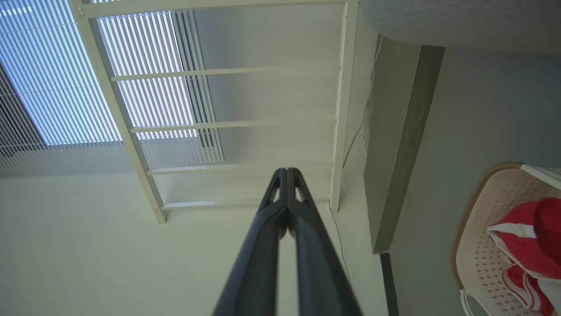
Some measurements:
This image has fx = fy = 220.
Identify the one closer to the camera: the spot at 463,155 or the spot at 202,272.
spot at 463,155
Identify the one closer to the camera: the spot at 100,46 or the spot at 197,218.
spot at 100,46
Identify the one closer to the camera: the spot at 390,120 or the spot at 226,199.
spot at 390,120
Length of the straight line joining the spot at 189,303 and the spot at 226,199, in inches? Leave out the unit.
18.6
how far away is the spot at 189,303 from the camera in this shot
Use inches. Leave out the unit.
36.5
